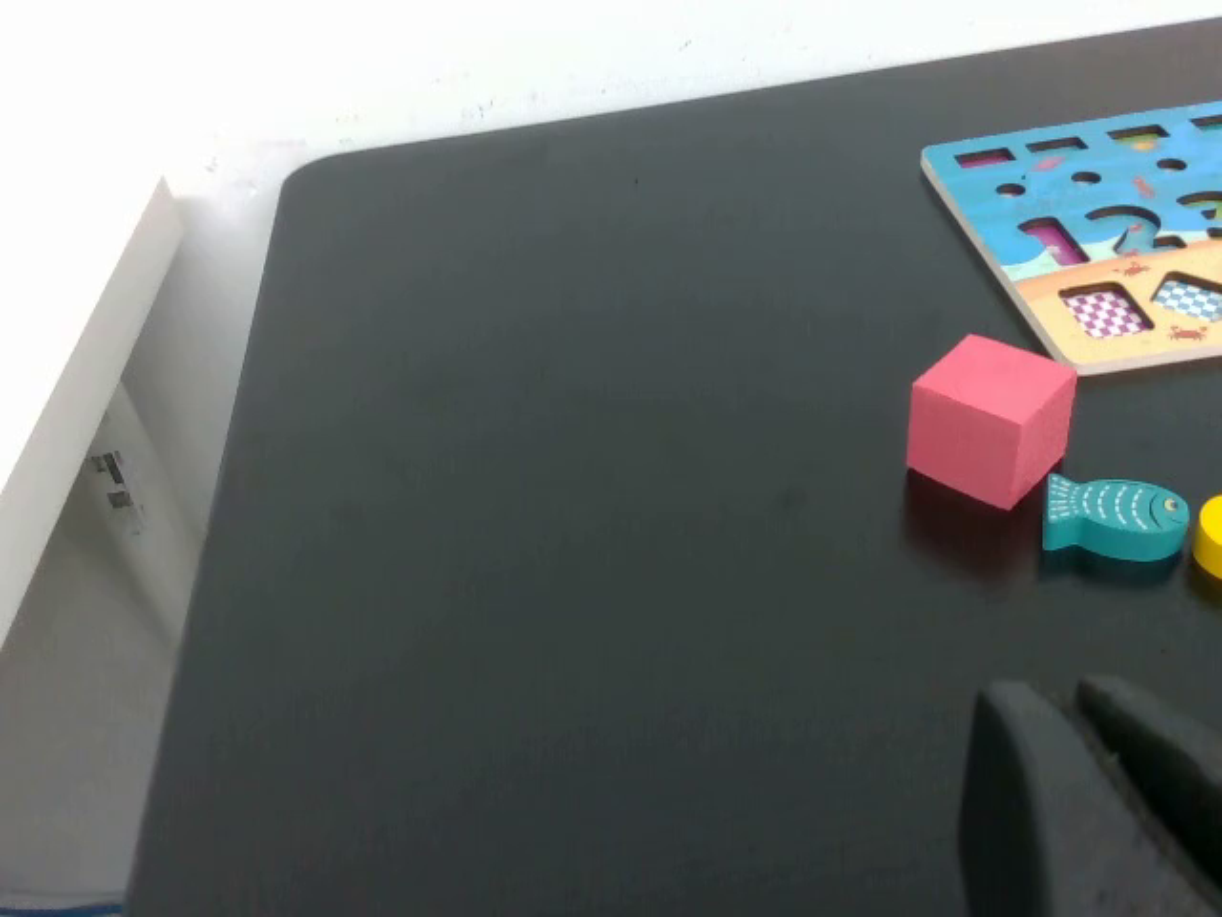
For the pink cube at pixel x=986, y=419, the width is 4.7 cm.
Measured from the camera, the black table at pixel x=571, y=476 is 35.4 cm away.
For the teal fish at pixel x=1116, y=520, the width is 2.1 cm.
